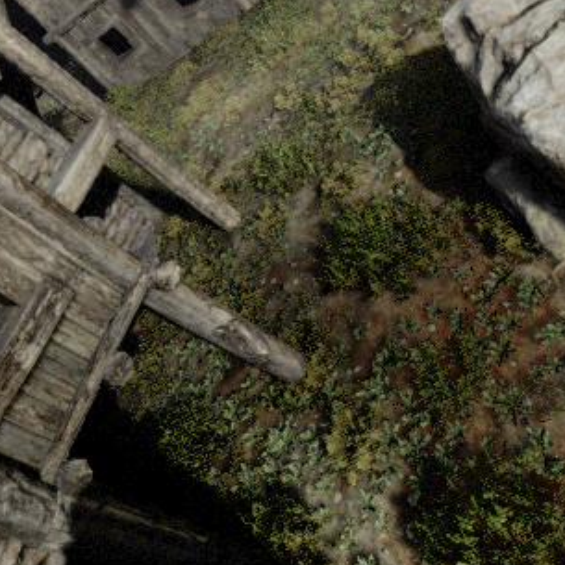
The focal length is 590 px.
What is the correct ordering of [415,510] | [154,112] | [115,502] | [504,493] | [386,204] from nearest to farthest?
1. [115,502]
2. [504,493]
3. [415,510]
4. [386,204]
5. [154,112]

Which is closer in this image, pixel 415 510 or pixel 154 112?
pixel 415 510

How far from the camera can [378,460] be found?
7286 mm

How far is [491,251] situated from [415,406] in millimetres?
2079

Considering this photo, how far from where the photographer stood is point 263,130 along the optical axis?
11.5 m

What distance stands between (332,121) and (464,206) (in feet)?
11.1

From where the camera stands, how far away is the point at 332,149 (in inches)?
399

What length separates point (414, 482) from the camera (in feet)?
22.7

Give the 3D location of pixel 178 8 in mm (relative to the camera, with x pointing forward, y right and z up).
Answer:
(14476, -2747, 7271)

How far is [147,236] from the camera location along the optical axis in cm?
645

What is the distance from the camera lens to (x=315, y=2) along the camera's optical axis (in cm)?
1268

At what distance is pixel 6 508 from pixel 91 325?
1.63m

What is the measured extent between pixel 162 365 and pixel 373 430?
3.98 m

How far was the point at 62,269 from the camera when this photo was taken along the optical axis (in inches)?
218

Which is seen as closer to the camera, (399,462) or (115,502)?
(115,502)

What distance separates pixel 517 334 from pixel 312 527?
10.2 ft

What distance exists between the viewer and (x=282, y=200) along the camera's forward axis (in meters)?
9.96

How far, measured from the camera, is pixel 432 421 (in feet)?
23.4

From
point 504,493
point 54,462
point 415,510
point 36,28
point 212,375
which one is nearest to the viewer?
point 54,462

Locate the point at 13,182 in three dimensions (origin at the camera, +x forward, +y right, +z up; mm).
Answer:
(5033, -2408, 893)

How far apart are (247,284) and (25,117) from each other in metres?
4.83

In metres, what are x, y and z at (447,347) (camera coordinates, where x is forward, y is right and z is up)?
(7.35, 1.86, -0.66)

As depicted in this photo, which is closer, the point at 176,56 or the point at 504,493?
the point at 504,493
